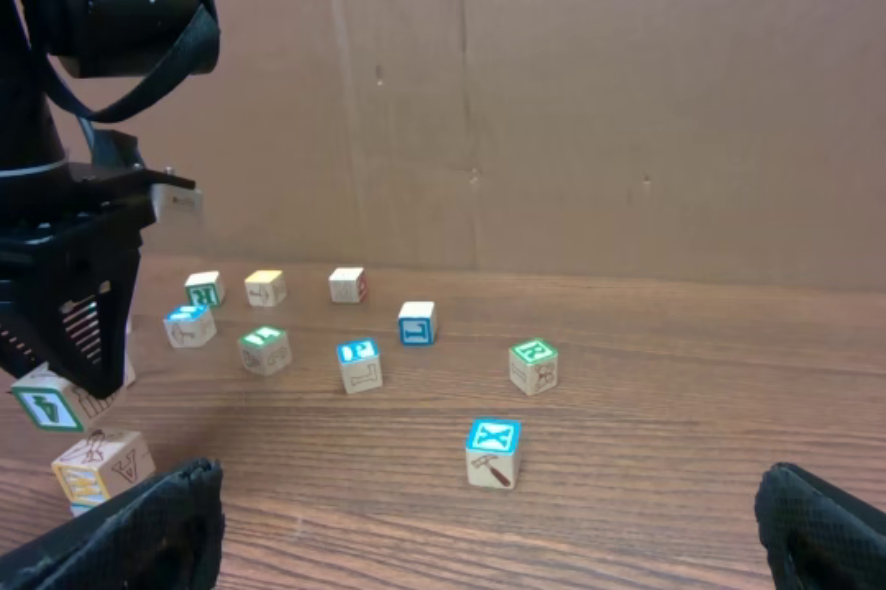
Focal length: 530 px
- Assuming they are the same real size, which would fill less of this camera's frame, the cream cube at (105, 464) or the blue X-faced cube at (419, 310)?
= the blue X-faced cube
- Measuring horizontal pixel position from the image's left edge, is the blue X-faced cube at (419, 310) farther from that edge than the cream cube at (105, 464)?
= yes
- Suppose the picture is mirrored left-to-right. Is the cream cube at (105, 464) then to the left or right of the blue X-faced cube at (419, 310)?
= right
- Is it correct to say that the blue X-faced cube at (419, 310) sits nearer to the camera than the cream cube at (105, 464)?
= no
